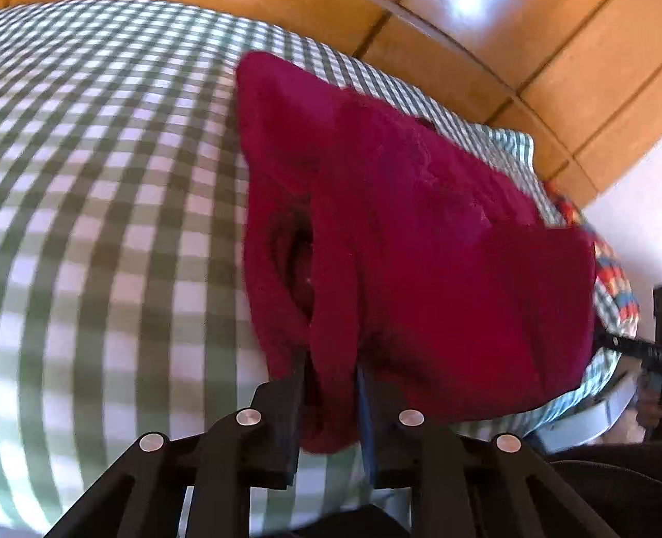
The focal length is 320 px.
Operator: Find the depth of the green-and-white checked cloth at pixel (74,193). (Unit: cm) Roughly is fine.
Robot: 14
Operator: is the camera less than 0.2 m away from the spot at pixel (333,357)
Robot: yes
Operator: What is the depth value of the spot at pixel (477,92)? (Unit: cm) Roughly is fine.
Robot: 63
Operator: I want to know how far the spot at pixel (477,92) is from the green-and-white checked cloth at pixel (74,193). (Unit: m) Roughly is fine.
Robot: 0.80
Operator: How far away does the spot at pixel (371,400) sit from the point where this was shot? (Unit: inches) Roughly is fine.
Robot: 3
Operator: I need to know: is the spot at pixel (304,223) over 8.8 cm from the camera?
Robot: yes
